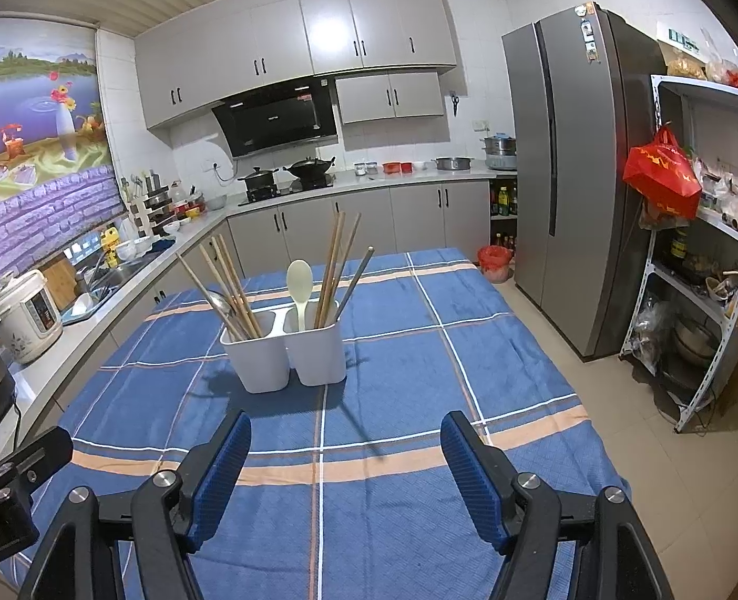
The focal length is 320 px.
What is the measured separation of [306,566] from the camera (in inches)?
8.05

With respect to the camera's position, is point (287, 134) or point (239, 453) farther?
point (287, 134)

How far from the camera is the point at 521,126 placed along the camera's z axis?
1585 mm

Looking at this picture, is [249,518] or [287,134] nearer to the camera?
[249,518]

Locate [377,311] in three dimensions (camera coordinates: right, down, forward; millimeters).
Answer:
(15, 19, 570)

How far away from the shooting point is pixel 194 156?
7.777ft

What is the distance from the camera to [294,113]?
85.11 inches

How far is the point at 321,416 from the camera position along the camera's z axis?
36.9cm

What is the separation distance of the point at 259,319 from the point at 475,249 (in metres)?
2.310

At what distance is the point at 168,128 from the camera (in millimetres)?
2155

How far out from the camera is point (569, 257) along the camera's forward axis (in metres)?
1.456

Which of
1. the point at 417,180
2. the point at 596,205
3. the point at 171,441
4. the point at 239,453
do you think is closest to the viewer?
the point at 239,453

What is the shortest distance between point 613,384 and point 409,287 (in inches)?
53.97

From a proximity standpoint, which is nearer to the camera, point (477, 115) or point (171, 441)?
point (171, 441)

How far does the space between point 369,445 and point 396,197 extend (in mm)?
2117

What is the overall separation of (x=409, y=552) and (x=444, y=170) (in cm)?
264.3

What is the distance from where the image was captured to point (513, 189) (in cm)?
230.5

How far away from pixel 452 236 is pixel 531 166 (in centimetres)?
89.8

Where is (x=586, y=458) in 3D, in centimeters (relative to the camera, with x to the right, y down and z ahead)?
(23.4, 15.8, 25.3)

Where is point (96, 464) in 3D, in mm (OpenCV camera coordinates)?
(-386, 226, 290)

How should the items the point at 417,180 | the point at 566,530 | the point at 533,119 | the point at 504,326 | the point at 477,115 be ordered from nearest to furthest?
1. the point at 566,530
2. the point at 504,326
3. the point at 533,119
4. the point at 417,180
5. the point at 477,115

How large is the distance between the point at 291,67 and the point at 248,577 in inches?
102.03

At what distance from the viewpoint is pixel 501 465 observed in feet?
0.266
